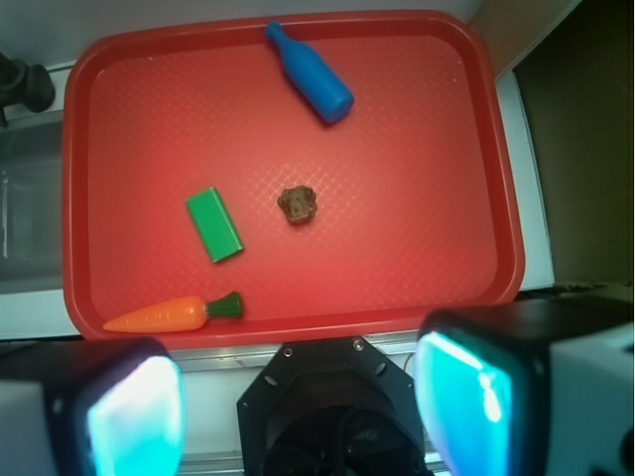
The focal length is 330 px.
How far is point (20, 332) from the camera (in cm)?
31.8
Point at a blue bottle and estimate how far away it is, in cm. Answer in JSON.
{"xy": [310, 74], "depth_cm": 30.3}
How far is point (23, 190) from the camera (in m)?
0.33
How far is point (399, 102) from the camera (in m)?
0.32
